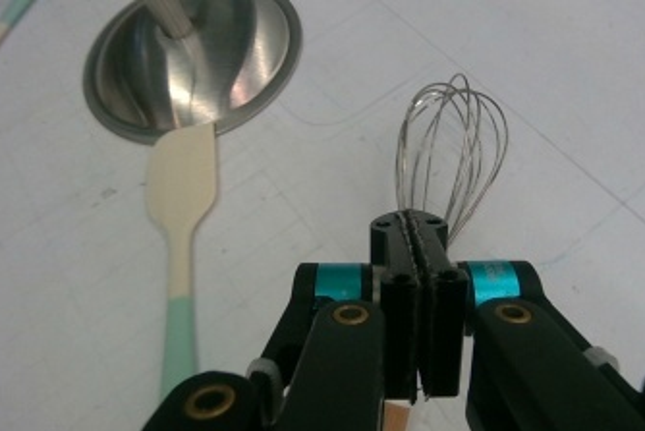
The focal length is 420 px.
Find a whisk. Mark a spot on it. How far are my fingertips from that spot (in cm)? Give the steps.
Where the fingertips would meet: pixel (394, 263), depth ≈ 11.2 cm
Whisk: pixel (452, 136), depth ≈ 23.1 cm
Forward = object depth − fingertip depth = 23.1 − 11.2 = 11.9 cm
Right of the fingertips ≈ 4.2 cm
Down from the fingertips ≈ -6.1 cm
Straight-line distance = √(forward² + right² + down²) = √(11.9² + 4.2² + (-6.1)²) = 14.0 cm
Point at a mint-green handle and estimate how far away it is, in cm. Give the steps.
Pixel: (180, 329)
Opposite edges: (164, 346), (196, 348)
Apparent size = √((196 − 164)² + (348 − 346)²) = 32 px
Physical size ≈ 1.5 cm
Distance from the camera = focal length × physical size / apparent size = 420 × 1.5 / 32 = 19.7 cm
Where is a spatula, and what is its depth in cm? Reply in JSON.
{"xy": [180, 188], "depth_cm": 23.1}
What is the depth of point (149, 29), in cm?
28.1
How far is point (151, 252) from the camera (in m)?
0.22
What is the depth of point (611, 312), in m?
0.19
